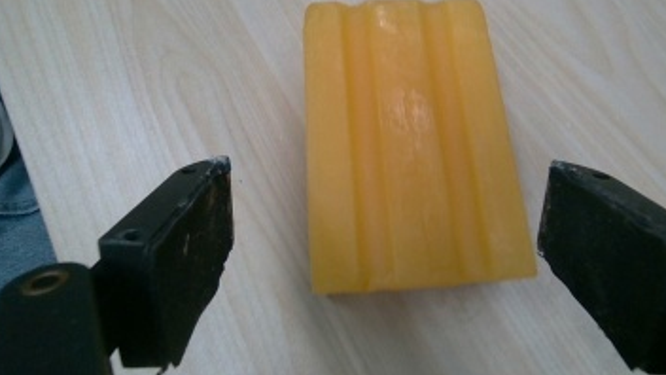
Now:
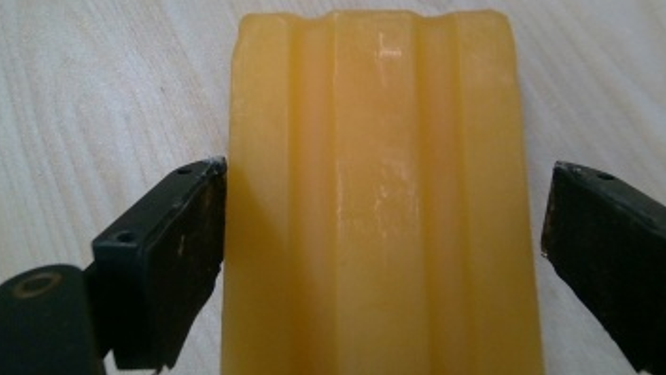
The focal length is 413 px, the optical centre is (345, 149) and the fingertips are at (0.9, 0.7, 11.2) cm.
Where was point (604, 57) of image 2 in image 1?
[548, 38]
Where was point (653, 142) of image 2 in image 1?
[589, 91]
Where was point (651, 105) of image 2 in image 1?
[584, 67]
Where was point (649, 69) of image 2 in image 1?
[579, 44]
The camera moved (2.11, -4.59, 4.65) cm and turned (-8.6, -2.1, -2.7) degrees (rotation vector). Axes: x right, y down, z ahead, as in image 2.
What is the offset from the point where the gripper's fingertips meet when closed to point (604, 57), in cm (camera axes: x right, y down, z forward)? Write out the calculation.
Same point in image 1: (548, 38)
Lens distortion: small
Without the rotation = (548, 38) rotated by (8.6, 2.1, 2.7) degrees = (586, -24)
Shift in y = -24 - 57 = -81 px
Pixels from centre = -24 - 149 = -173 px
Depth = (focal length * move down - pixels from centre * move ahead) / shift = (413 * (-4.59) - (-173) * 4.65) / (-81) = (-1895.67 - (-804.45)) / (-81) = -1091.22 / (-81) = 13.5 cm
Right of the camera = (x - centre x) * depth / focal length = (604 - 345) * 13.5 / 413 = 8.5 cm
Down from the camera = (y - centre y) * depth / focal length = (57 - 149) * 13.5 / 413 = -3.0 cm
Offset = (right, down, depth) - fingertips = (8.5, -3.0, 13.5) - (0.9, 0.7, 11.2) = (7.6, -3.7, 2.3) cm
Between the fingers? no
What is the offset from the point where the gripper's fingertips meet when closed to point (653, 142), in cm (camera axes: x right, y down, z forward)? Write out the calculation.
Same point in image 1: (589, 91)
Lens distortion: small
Without the rotation = (589, 91) rotated by (8.6, 2.1, 2.7) degrees = (622, 37)
Shift in y = 37 - 142 = -105 px
Pixels from centre = 37 - 149 = -112 px
Depth = (focal length * move down - pixels from centre * move ahead) / shift = (413 * (-4.59) - (-112) * 4.65) / (-105) = (-1895.67 - (-520.8)) / (-105) = -1374.87 / (-105) = 13.1 cm
Right of the camera = (x - centre x) * depth / focal length = (653 - 345) * 13.1 / 413 = 9.8 cm
Down from the camera = (y - centre y) * depth / focal length = (142 - 149) * 13.1 / 413 = -0.2 cm
Offset = (right, down, depth) - fingertips = (9.8, -0.2, 13.1) - (0.9, 0.7, 11.2) = (8.9, -0.9, 1.9) cm
Between the fingers? no
